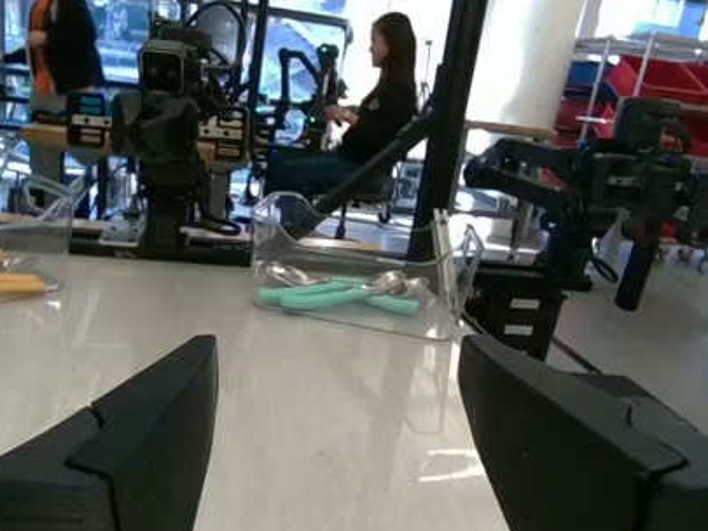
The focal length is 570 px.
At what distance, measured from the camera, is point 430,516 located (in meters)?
0.357

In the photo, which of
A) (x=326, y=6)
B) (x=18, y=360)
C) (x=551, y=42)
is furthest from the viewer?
(x=326, y=6)

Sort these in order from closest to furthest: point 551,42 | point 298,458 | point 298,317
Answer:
point 298,458 → point 298,317 → point 551,42

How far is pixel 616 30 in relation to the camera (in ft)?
13.332

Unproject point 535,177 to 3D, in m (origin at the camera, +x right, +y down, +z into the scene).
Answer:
(0.257, -0.127, 0.846)

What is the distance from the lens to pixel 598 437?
0.229 ft

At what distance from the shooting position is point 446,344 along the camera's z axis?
61.6 cm

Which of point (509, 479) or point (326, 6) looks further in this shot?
point (326, 6)

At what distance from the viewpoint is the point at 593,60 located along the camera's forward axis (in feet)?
13.551

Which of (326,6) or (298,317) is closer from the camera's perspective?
(298,317)

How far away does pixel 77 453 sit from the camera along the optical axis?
0.059 m

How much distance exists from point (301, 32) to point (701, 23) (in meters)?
2.701

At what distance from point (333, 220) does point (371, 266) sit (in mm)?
170

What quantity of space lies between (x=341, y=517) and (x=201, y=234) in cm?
52.1

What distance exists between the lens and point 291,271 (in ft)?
2.417

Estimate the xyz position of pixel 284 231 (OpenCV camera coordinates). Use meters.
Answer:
(-0.094, -0.045, 0.744)

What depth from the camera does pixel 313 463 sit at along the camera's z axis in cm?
38.4

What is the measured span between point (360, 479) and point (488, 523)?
0.082 m

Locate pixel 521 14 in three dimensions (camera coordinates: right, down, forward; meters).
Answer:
(1.020, -1.548, 3.604)

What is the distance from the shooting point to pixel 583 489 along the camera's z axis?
0.073m

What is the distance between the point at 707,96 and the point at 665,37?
0.474 metres

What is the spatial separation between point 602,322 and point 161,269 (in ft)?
10.347

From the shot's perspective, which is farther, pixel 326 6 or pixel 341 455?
pixel 326 6
